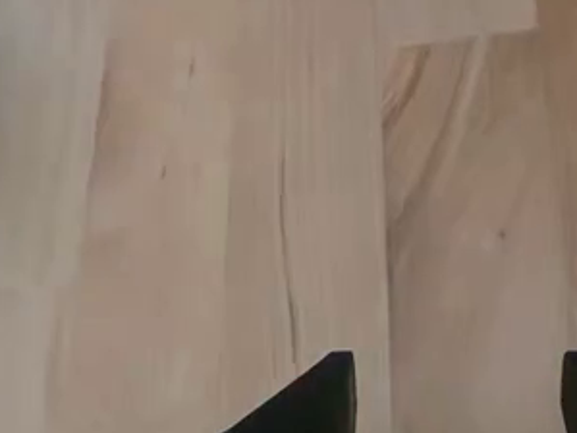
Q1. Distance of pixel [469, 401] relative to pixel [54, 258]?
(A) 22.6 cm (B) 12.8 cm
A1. (B)

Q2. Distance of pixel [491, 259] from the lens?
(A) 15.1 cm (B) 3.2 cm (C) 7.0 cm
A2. (A)

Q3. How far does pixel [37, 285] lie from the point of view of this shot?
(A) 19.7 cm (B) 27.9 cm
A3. (A)

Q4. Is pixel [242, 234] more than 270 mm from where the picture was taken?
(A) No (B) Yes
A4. (A)

